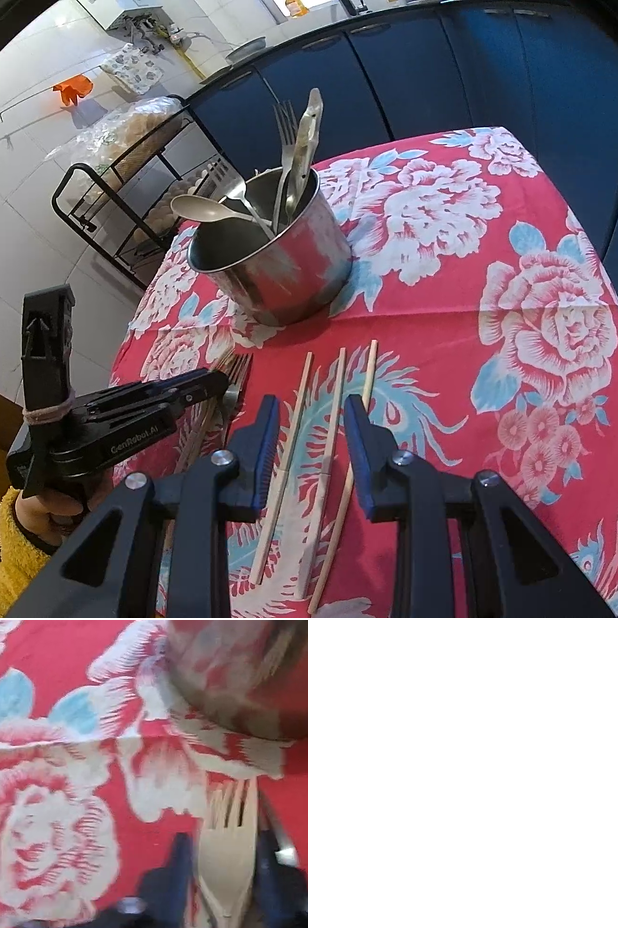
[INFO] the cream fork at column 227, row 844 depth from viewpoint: 11.4 centimeters
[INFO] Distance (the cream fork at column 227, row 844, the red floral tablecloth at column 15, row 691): 13.4 centimeters
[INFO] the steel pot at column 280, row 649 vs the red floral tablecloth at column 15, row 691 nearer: the steel pot
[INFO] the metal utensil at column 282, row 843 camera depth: 10.7 centimeters
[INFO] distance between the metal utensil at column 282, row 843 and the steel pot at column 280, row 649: 7.0 centimeters
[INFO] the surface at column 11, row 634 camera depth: 18.3 centimeters
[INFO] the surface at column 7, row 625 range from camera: 18.8 centimeters
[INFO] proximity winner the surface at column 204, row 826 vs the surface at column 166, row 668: the surface at column 204, row 826
